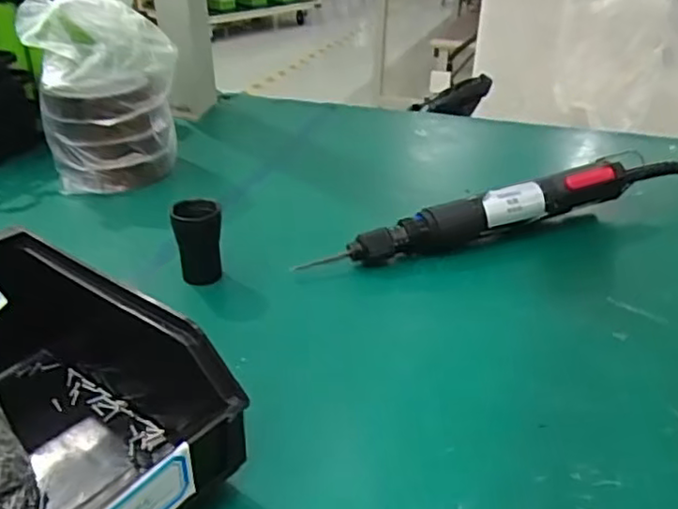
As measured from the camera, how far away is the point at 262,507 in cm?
28.1

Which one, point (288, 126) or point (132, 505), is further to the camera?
point (288, 126)

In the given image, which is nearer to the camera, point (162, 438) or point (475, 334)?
point (162, 438)

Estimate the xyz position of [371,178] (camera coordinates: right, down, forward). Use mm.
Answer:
(33, -75, 634)

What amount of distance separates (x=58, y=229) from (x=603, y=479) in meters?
0.421

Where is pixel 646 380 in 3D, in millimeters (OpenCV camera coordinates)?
(170, 69, 355)

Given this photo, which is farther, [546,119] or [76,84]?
[546,119]

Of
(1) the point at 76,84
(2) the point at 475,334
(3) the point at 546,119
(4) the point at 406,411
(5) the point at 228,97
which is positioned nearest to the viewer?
(4) the point at 406,411

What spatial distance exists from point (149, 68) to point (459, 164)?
1.043 feet

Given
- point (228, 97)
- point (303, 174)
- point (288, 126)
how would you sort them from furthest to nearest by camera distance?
point (228, 97), point (288, 126), point (303, 174)

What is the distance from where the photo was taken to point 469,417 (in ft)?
1.099

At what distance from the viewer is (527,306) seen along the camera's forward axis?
1.395ft

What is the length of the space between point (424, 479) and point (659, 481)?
107 millimetres

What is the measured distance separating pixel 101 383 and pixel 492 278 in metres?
0.263

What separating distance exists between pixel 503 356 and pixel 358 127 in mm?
397

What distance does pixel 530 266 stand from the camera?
1.546ft

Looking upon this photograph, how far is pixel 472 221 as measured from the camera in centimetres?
47.2

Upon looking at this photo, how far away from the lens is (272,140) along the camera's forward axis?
27.60 inches

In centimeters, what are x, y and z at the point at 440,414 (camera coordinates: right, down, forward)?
(5.3, 8.3, 33.7)

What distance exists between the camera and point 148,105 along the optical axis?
0.564 meters

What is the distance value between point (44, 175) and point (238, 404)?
42.0cm

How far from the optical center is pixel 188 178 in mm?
610

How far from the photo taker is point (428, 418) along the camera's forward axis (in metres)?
0.334
